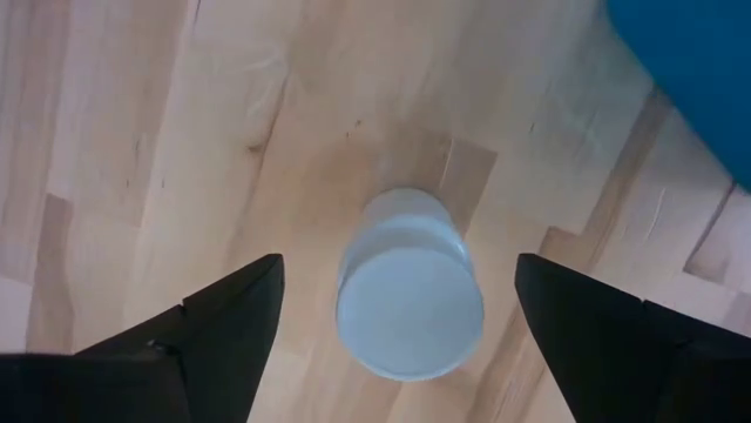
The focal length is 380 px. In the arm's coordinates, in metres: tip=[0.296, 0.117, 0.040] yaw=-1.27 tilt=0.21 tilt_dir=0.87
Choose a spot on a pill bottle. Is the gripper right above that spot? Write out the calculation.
Pill bottle: at (410, 286)
Spot straight below the gripper: (410, 276)
Error right in the picture ≈ 0.000 m
Error up in the picture ≈ 0.005 m, ignoring height (the point only appears below the landing spot because of the viewpoint)
Picture right, in the arm's axes = (cos(yaw), sin(yaw)) = (cos(-1.27), sin(-1.27)) = (0.296, -0.955)
Picture up, in the arm's axes = (-sin(yaw), cos(yaw)) = (0.955, 0.296)
Move = error right × picture right + error up × picture up = 0.000 × (0.296, -0.955) + 0.005 × (0.955, 0.296) = (0.005, 0.001) m
New position = tip + move = (0.296, 0.117) + (0.005, 0.001) = (0.301, 0.118) m
Distance to move = √(0.005² + 0.001²) = 0.005 m
Lined up (within 0.02 m)? 0.005 < 0.02, so yes
